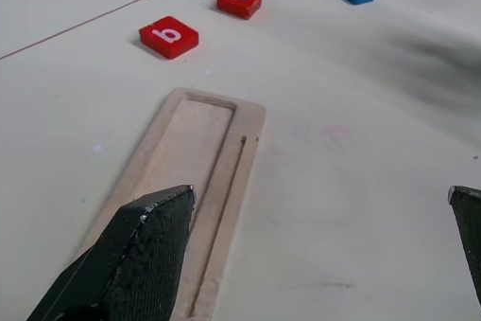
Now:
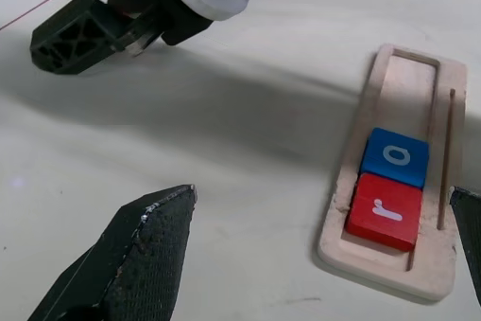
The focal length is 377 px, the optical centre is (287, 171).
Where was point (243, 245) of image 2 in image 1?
[287, 231]
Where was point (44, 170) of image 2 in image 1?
[119, 142]
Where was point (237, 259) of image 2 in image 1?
[282, 242]
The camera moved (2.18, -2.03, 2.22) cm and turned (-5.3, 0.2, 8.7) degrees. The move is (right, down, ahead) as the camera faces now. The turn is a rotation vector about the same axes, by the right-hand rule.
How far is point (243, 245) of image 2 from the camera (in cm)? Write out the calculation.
In image 1: (287, 231)
Lens distortion: small
Without the rotation = (287, 231) rotated by (5.3, -0.2, -8.7) degrees = (292, 195)
Parallax in y = 195 - 245 = -50 px
Pixels from centre = 195 - 171 = 24 px
Depth = (focal length * move down - pixels from centre * move ahead) / parallax = (377 * (-2.03) - 24 * 2.22) / (-50) = (-765.31 - 53.28) / (-50) = -818.59 / (-50) = 16.4 cm
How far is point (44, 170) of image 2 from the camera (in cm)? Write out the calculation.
In image 1: (119, 142)
Lens distortion: small
Without the rotation = (119, 142) rotated by (5.3, -0.2, -8.7) degrees = (111, 133)
Parallax in x = 111 - 44 = 67 px
Pixels from centre = 111 - 287 = -176 px
Depth = (focal length * move right - pixels from centre * move ahead) / parallax = (377 * 2.18 - (-176) * 2.22) / 67 = (821.86 - (-390.72)) / 67 = 1212.58 / 67 = 18.1 cm
